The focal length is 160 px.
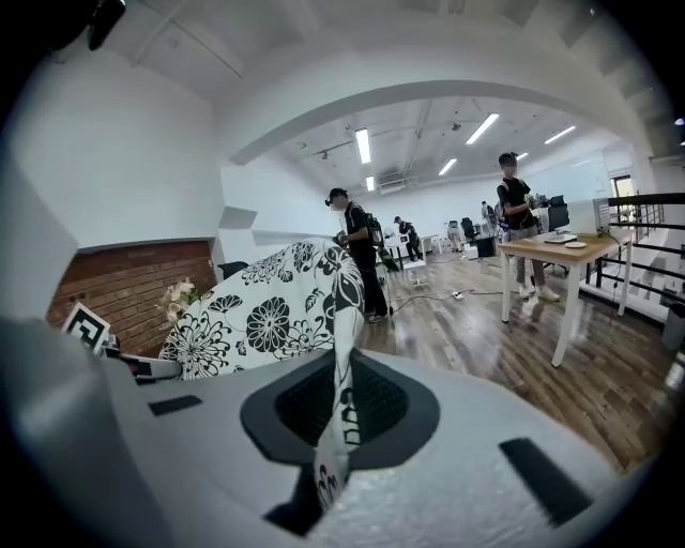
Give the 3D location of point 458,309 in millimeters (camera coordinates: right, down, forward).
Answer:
(1363, 478, 1720)

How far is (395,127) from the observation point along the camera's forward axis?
2.643 meters

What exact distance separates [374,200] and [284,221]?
157.59 inches

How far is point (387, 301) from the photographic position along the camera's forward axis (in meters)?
2.651

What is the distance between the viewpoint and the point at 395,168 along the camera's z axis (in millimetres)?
4642

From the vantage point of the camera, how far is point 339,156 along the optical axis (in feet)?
11.097

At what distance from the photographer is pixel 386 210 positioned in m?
5.432

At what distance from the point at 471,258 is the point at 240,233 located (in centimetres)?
498.7

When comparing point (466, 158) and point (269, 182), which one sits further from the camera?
point (466, 158)

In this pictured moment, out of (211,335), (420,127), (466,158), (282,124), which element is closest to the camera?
(211,335)

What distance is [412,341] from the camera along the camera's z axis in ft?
4.729

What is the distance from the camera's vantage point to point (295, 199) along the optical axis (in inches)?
111.35

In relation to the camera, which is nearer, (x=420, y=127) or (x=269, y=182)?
(x=269, y=182)

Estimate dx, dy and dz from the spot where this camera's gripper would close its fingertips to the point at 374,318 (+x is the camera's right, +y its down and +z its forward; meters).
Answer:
(0.375, 0.590, 2.006)

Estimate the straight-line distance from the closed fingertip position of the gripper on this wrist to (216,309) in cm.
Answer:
26.3

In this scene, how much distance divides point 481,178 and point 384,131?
14.796ft

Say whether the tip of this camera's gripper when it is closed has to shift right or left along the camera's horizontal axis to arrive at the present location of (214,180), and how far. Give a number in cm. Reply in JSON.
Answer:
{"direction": "left", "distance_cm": 114.9}

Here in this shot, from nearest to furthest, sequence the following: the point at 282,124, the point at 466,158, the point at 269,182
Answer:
1. the point at 282,124
2. the point at 269,182
3. the point at 466,158

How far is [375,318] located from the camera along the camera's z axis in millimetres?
2106

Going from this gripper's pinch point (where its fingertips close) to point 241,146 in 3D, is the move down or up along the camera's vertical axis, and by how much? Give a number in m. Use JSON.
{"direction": "up", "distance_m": 1.185}

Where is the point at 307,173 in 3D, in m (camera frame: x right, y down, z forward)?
(-0.974, -2.421, 3.649)

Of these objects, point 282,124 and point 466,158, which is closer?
point 282,124

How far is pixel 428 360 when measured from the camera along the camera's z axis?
114.2cm

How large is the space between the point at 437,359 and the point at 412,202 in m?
5.351

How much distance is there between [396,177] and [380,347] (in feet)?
17.925

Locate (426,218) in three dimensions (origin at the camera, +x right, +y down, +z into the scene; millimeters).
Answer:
(2805, -1822, 5229)

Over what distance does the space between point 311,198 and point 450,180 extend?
4860 millimetres
